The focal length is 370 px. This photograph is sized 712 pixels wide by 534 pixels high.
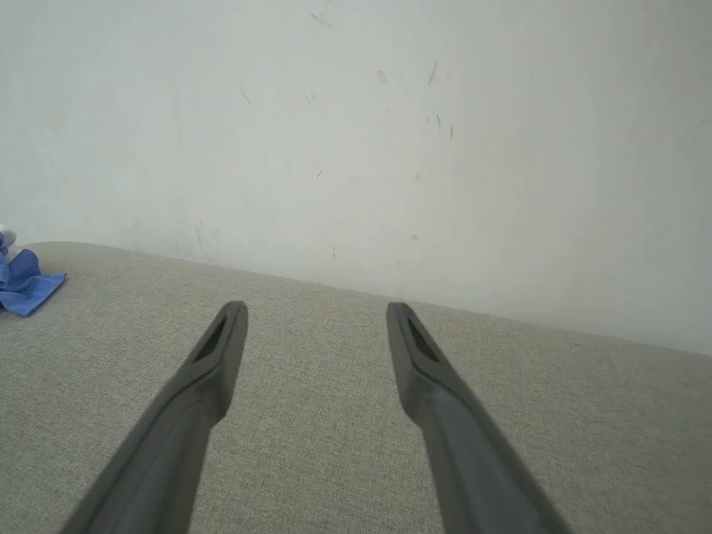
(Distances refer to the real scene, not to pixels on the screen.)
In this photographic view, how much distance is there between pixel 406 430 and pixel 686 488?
19.8 centimetres

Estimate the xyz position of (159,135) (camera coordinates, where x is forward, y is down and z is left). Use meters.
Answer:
(0.587, -0.224, 0.333)

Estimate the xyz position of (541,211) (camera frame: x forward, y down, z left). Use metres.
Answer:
(0.503, -0.073, -0.240)

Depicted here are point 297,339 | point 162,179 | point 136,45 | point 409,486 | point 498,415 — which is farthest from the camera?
point 162,179

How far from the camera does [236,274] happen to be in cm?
49.7

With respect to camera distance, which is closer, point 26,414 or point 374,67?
point 26,414

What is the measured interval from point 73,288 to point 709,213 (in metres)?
0.768

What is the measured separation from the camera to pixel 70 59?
561 mm

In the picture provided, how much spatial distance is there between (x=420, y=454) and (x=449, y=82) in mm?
416

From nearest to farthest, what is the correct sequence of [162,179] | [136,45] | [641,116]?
[641,116], [136,45], [162,179]

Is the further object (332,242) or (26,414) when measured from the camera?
(332,242)

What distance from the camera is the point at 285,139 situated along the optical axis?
0.541m

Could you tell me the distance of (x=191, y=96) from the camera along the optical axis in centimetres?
54.5

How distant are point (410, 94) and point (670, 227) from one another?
35.7 cm

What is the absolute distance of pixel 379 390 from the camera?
1.024ft

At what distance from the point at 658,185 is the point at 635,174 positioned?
0.028 meters

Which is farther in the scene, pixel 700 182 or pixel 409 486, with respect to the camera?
pixel 700 182

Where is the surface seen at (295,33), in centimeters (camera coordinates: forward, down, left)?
(47.4, -30.9, 8.1)

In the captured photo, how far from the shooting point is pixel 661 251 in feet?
1.605

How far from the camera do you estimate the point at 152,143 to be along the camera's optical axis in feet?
1.961

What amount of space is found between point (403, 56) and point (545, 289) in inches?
14.59

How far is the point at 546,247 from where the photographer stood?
0.522 meters

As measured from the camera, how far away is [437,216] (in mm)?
539
